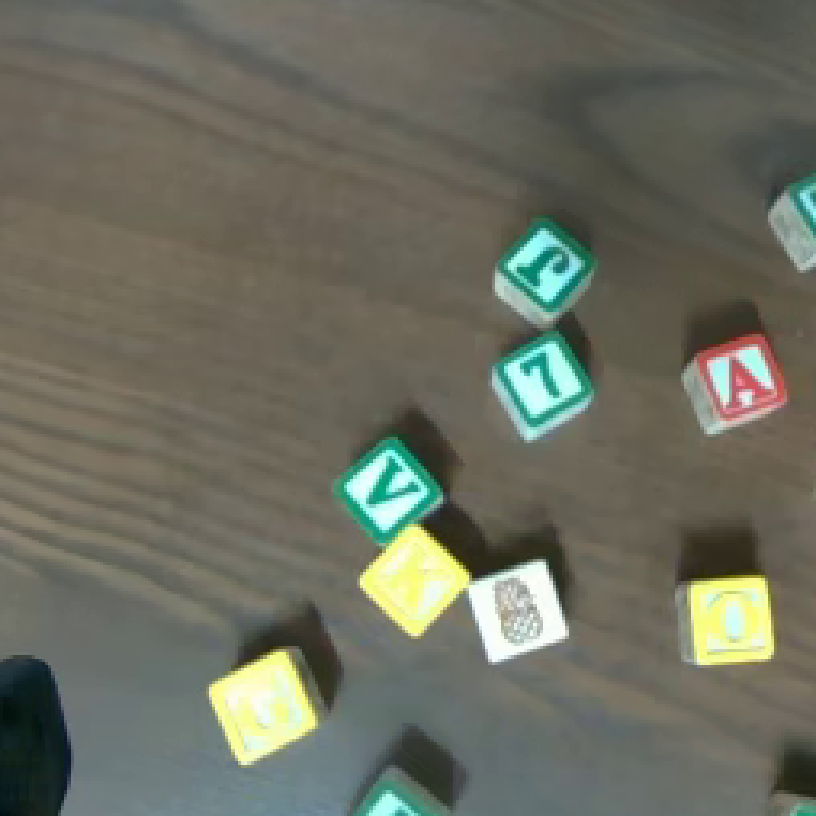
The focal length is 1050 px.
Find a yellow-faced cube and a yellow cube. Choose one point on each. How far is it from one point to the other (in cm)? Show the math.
Yellow-faced cube: pixel (721, 605), depth ≈ 38.8 cm
Yellow cube: pixel (412, 579), depth ≈ 38.2 cm
Gap in the image plane ≈ 11.4 cm
Depth gap = 38.8 - 38.2 = 0.6 cm
Distance = √(gap in the image plane² + depth gap²) = √(11.4² + 0.6²) = 11.4 cm
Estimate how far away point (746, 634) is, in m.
0.386
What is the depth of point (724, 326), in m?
0.446
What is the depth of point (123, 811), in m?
0.383
